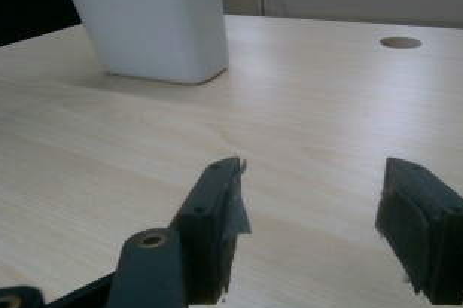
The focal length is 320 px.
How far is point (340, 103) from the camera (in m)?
0.266
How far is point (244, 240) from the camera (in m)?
0.162
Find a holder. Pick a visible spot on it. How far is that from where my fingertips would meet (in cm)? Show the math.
Where the fingertips would meet: at (307, 184), depth ≈ 11.2 cm
Holder: at (152, 26), depth ≈ 28.8 cm
Ahead = object depth - fingertip depth = 28.8 - 11.2 = 17.6 cm
Right of the fingertips ≈ -12.4 cm
Down from the fingertips ≈ -12.8 cm
Distance = √(ahead² + right² + down²) = √(17.6² + (-12.4)² + (-12.8)²) = 25.0 cm
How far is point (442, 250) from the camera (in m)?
0.071
